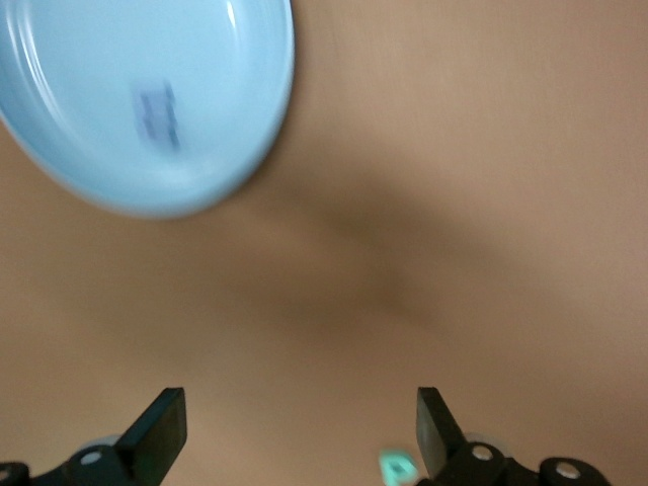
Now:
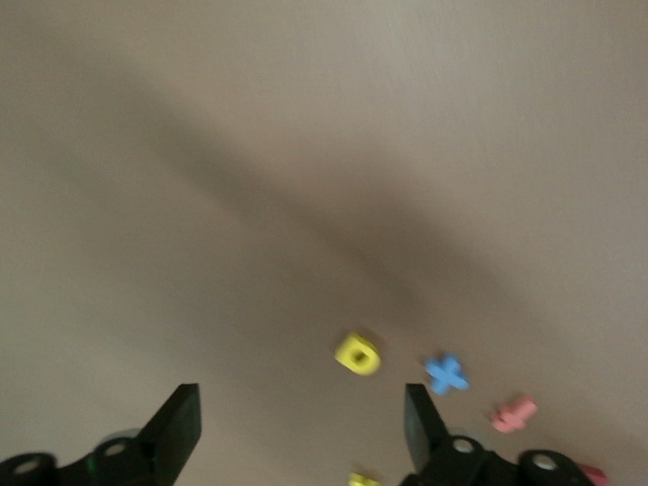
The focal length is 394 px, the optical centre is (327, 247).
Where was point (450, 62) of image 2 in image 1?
[499, 280]
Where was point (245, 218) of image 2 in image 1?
[333, 402]
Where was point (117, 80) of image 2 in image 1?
[217, 309]
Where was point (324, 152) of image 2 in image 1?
[398, 351]
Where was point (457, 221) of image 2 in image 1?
[517, 394]
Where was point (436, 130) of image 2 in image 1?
[493, 329]
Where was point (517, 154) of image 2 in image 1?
[565, 342]
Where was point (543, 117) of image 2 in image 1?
[583, 315]
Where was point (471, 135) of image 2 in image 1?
[523, 331]
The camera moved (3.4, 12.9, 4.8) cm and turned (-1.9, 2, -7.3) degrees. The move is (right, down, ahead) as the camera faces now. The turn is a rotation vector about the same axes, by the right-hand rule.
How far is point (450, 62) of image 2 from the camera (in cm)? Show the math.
Match in image 1: (499, 280)
Lens distortion: small
Corrected for the turn = (499, 280) rotated by (1.9, -2, 7.3) degrees = (478, 287)
Parallax in y = 287 - 62 = 225 px
Pixels from centre = 287 - 247 = 40 px
Depth = (focal length * move down - pixels from centre * move ahead) / parallax = (394 * 12.9 - 40 * 4.8) / 225 = (5082.6 - 192) / 225 = 4890.6 / 225 = 21.7 cm
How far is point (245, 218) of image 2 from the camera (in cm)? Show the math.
Match in image 1: (333, 402)
Lens distortion: small
Corrected for the turn = (333, 402) rotated by (1.9, -2, 7.3) degrees = (301, 386)
Parallax in y = 386 - 218 = 168 px
Pixels from centre = 386 - 247 = 139 px
Depth = (focal length * move down - pixels from centre * move ahead) / parallax = (394 * 12.9 - 139 * 4.8) / 168 = (5082.6 - 667.2) / 168 = 4415.4 / 168 = 26.3 cm
